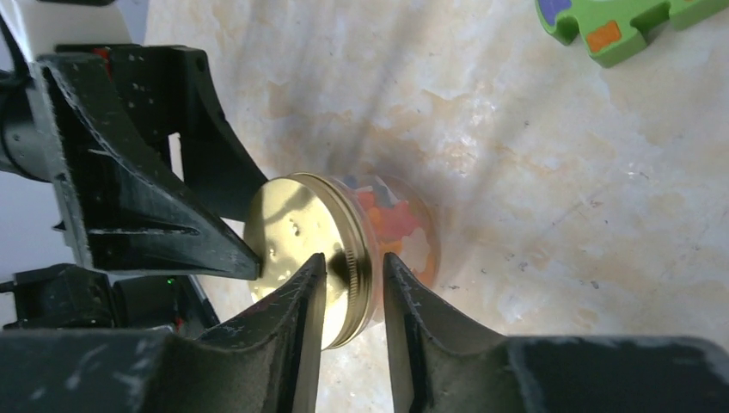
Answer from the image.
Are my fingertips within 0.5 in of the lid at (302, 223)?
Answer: No.
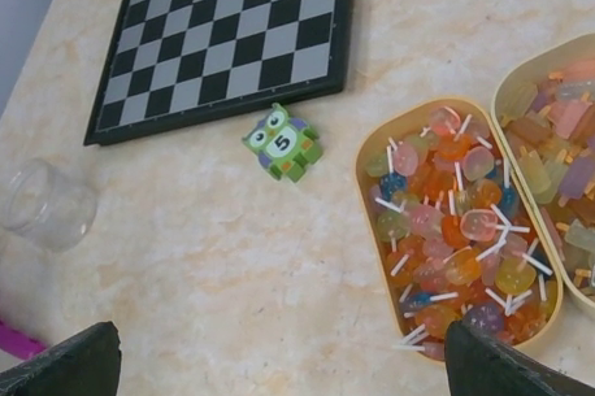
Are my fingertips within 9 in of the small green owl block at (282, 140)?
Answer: No.
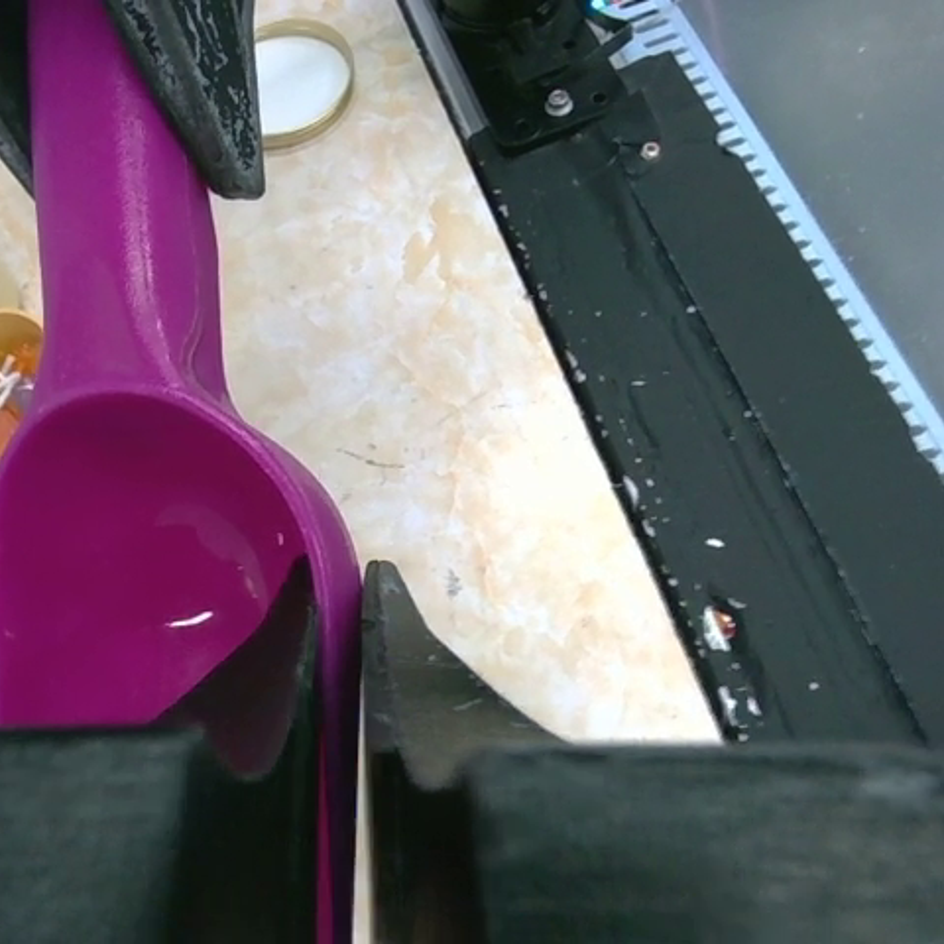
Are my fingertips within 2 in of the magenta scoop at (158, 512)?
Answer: Yes.
